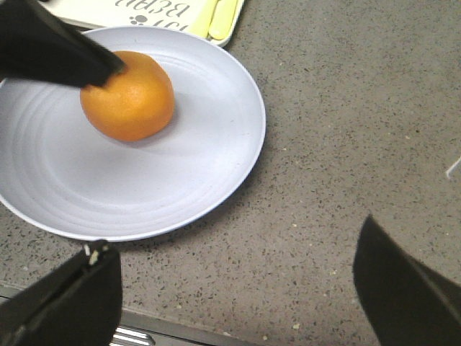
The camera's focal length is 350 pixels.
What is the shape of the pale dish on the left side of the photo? The dish is round, with a slightly raised rim.
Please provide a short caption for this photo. An orange on a plate beside black gripper parts
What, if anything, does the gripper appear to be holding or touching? Possibly touching the orange fruit
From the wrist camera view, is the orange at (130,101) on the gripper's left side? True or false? True.
